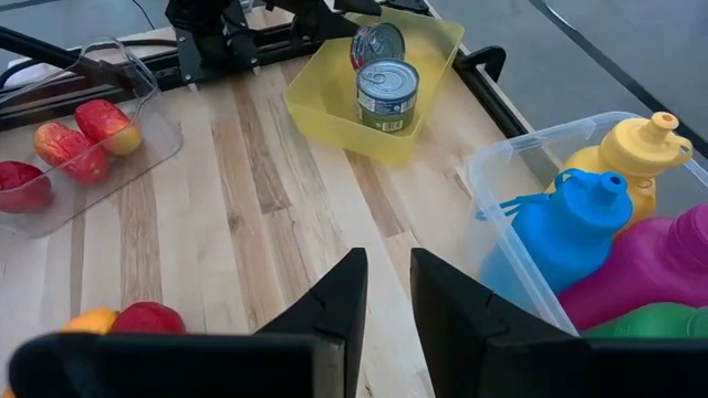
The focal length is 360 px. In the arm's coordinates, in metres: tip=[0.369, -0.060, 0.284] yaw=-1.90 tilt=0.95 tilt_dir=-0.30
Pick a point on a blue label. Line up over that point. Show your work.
Blue label: at (387, 94)
Going straight down, the gripper lands at: (374, 386)
Error right in the image ~ 0.024 m
Error up in the image ~ 0.341 m
Image right, in the arm's axes = (cos(yaw), sin(yaw)) = (cos(-1.90), sin(-1.90)) = (-0.323, -0.946)
Image up, in the arm's axes = (-sin(yaw), cos(yaw)) = (0.946, -0.323)
Move = error right * image right + error up * image up = 0.024 * (-0.323, -0.946) + 0.341 * (0.946, -0.323) = (0.315, -0.133) m
New position = tip + move = (0.369, -0.060) + (0.315, -0.133) = (0.684, -0.193) m
Distance to move = sqrt(0.315**2 + (-0.133)**2) = 0.342 m
Lined up before the move (within 0.02 m)? 0.342 >= 0.02, so no
